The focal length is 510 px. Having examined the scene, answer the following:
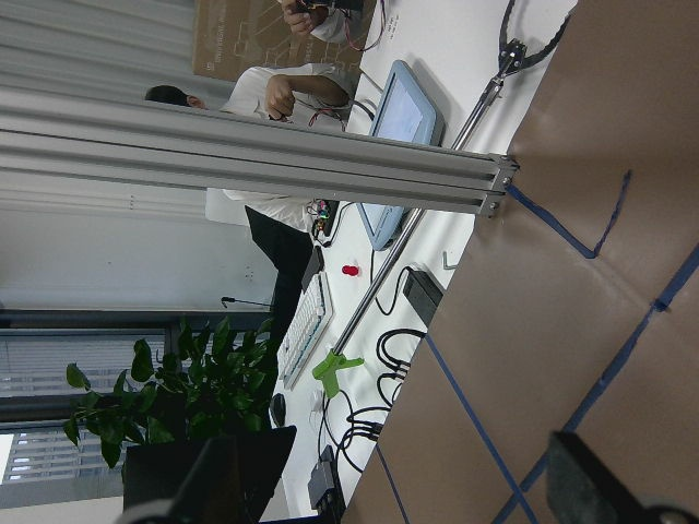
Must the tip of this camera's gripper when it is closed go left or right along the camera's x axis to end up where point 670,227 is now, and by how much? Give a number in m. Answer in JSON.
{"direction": "right", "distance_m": 0.233}

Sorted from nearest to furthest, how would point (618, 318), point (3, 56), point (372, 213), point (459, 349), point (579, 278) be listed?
point (618, 318) → point (579, 278) → point (459, 349) → point (372, 213) → point (3, 56)

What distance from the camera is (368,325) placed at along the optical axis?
1047 mm

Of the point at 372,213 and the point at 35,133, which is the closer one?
the point at 35,133

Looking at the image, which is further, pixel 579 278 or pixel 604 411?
pixel 579 278

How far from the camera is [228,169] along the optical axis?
446 millimetres

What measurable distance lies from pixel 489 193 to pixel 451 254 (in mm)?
245

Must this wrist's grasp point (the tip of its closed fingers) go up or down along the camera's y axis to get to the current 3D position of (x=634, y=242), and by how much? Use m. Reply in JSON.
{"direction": "up", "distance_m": 0.073}

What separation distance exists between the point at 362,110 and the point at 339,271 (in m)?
0.376

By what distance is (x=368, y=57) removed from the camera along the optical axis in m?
1.121

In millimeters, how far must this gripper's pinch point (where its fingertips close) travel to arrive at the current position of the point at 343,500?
1053

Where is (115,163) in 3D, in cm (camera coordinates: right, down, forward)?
(-19.5, -8.1, 41.8)

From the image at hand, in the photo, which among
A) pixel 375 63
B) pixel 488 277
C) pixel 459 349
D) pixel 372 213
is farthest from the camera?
pixel 375 63

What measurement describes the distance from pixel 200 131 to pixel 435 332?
1.333ft

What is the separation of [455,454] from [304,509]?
88.9 cm

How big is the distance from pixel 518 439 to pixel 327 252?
836mm

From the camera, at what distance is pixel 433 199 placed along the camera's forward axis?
0.534m

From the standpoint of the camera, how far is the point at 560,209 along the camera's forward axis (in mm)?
491

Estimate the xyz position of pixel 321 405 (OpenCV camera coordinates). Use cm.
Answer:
(-7.6, 36.4, 128.7)

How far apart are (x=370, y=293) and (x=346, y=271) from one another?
0.766 ft

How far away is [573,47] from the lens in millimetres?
484

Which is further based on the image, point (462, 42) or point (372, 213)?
point (372, 213)

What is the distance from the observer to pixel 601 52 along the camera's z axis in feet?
1.492

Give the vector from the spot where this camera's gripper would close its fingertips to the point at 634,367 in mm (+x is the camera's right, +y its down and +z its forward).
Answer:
(217, 28, 251)

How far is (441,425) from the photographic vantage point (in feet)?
2.166

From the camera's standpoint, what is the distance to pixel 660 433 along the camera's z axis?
38.8 cm

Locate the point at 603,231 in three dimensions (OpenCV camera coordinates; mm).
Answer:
(221, -26, 445)
